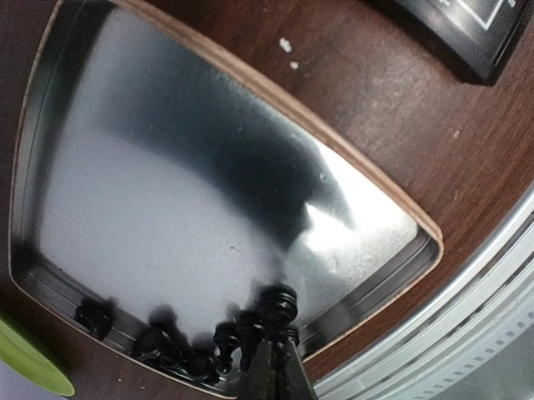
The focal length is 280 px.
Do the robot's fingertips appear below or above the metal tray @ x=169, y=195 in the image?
Below.

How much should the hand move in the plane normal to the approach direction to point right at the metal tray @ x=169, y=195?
4.1 centimeters left; 4.9 centimeters up.

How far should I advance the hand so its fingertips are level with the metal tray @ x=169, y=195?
3.2 centimeters.

